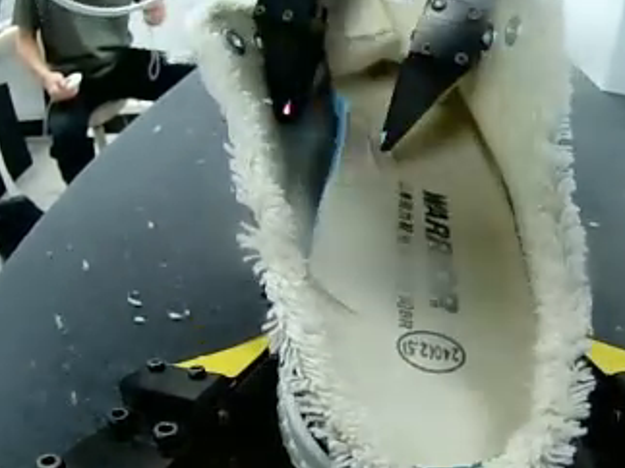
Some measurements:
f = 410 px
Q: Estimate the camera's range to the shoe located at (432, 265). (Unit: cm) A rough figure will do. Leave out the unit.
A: 11
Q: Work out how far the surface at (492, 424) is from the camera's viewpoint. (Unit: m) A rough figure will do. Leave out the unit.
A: 0.08
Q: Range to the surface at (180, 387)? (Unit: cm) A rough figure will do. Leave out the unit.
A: 8
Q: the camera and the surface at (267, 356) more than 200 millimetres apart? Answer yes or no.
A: no
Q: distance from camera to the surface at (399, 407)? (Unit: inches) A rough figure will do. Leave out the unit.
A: 3
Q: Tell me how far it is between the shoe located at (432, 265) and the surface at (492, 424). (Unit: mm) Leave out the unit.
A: 50
